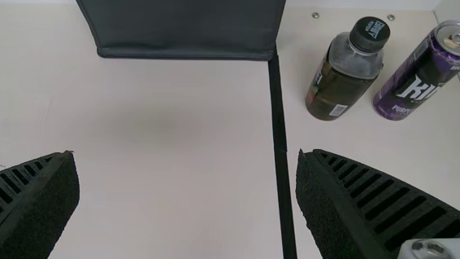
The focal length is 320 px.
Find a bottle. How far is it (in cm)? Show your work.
Pixel: (346, 70)
Endpoints: (324, 56), (373, 81)
Size in the image = √((373 - 324)² + (81 - 56)²) = 55 px
Physical size ≈ 6.6 cm
Distance from the camera = focal length · physical size / size in the image = 320 · 6.6 / 55 = 38.4 cm
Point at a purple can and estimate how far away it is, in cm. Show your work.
Pixel: (424, 72)
Endpoints: (410, 55), (441, 86)
Size in the image = √((441 - 410)² + (86 - 55)²) = 44 px
Physical size ≈ 5.4 cm
Distance from the camera = focal length · physical size / size in the image = 320 · 5.4 / 44 = 39.3 cm
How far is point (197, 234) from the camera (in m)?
0.421
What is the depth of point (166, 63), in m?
0.538
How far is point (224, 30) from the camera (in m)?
0.489
